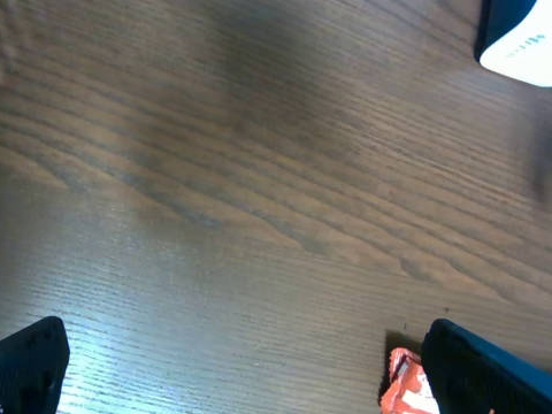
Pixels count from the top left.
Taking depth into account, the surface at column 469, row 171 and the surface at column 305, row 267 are 0.16 m apart.
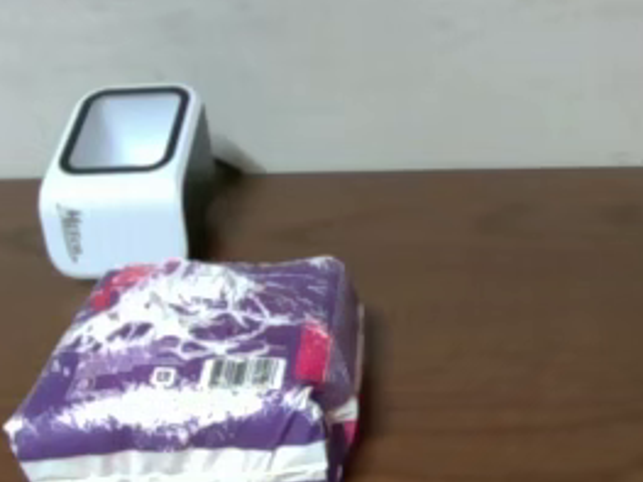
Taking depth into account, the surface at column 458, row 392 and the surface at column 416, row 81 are 0.28 m apart.
